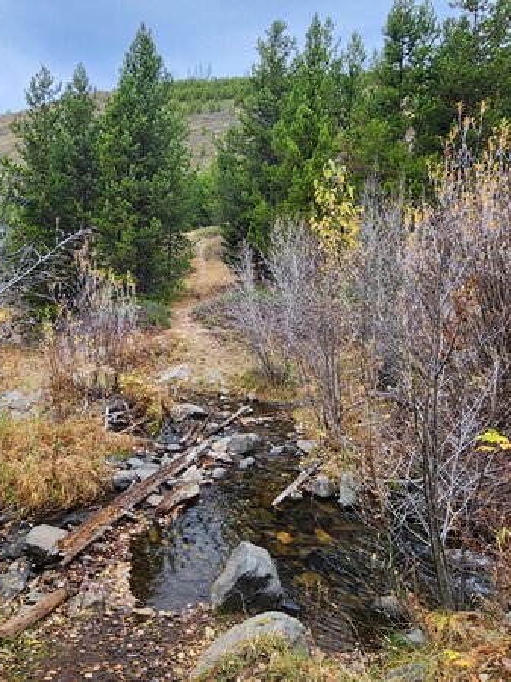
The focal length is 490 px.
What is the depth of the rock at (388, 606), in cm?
373.6
